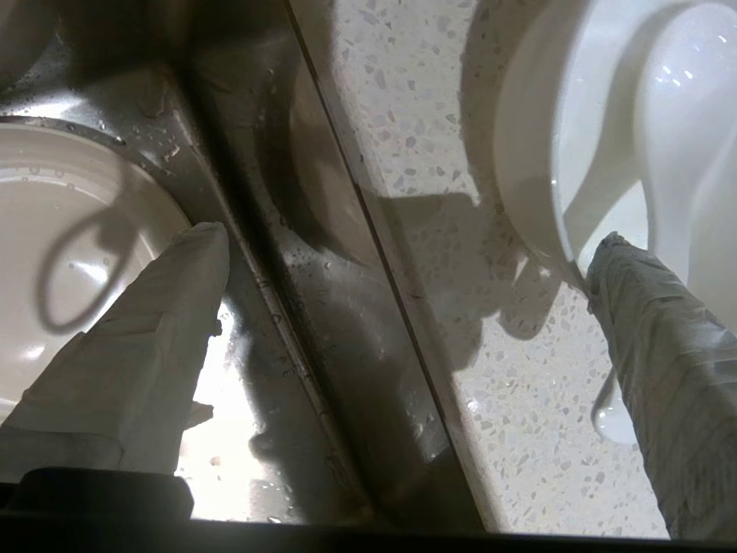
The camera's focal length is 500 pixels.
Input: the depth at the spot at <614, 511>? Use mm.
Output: around 207 mm
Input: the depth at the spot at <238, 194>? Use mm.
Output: around 333 mm
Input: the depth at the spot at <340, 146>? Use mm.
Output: around 155 mm
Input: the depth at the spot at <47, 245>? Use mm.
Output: around 305 mm
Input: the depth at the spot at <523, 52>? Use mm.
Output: around 156 mm
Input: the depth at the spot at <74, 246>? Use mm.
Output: around 310 mm
